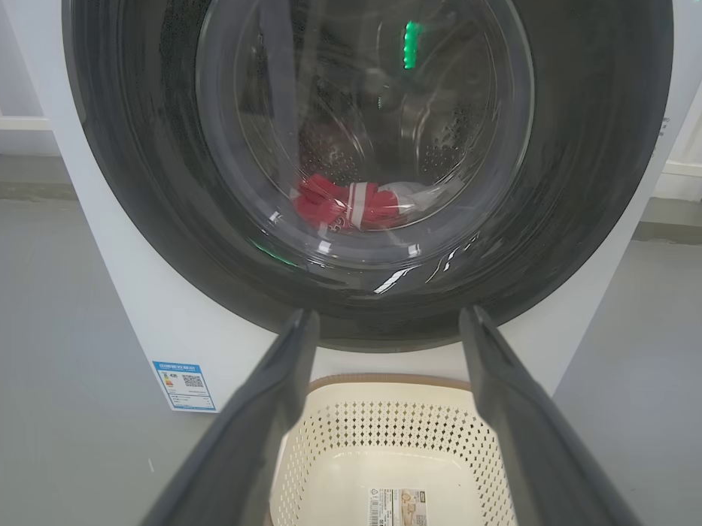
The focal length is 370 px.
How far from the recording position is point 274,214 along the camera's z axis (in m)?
0.431

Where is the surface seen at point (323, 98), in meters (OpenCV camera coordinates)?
(-0.028, -0.175, 0.400)

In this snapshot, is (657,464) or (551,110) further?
(657,464)

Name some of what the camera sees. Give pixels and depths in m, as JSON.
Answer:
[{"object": "clothes", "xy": [347, 205], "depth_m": 0.476}]

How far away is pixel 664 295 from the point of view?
912 mm

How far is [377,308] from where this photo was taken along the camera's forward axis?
15.86 inches

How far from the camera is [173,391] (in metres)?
0.582

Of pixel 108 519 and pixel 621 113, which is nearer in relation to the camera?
pixel 621 113

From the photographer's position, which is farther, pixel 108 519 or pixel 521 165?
pixel 108 519

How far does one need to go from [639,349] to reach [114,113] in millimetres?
998

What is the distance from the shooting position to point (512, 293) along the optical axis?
359 millimetres

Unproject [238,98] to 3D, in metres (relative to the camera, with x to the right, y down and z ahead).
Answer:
(-0.110, -0.162, 0.380)

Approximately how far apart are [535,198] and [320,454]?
469 millimetres

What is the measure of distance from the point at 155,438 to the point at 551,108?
2.294 feet

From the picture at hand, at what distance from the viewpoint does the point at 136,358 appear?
72.4cm

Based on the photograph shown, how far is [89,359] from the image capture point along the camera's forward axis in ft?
2.400

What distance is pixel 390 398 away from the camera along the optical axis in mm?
519

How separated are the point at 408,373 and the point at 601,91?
39.9 centimetres
